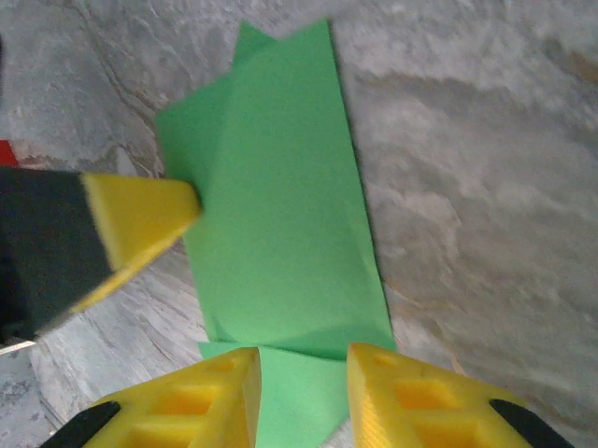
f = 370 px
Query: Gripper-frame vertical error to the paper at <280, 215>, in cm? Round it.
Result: Up: 2 cm
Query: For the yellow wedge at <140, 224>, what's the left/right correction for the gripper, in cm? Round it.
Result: Left: 6 cm
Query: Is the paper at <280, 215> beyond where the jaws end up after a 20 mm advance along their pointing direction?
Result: Yes
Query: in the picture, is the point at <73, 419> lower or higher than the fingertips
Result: Lower
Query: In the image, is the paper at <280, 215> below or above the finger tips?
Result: Above
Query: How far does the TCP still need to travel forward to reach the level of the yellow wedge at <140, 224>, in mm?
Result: 47 mm
